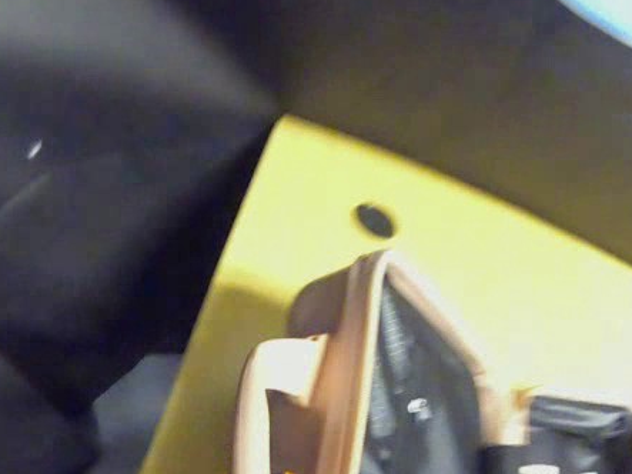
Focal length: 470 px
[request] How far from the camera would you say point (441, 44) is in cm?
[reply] Looks like 35.2 cm.
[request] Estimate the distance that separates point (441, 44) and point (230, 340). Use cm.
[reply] Looks like 35.2 cm.
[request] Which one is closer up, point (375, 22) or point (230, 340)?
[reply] Point (375, 22) is in front.
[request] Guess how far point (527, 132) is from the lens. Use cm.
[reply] Its depth is about 42.5 cm.
